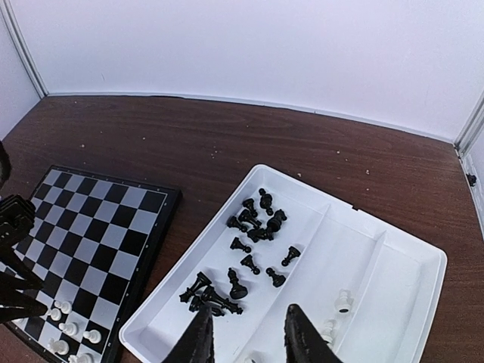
In the photo, the white divided tray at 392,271 is found to the right of the gripper.
The fingertips would draw level with the board at 93,242 after a forward move of 7 inches.
Expressed in the hand's own frame, the displacement to the white pawn at 93,336 is 7 inches to the left, 6 inches down and 2 inches forward.
For alignment with the board at 93,242, the direction of travel is left.
Looking down the gripper's axis, the fingertips are behind the white divided tray by 5 inches.
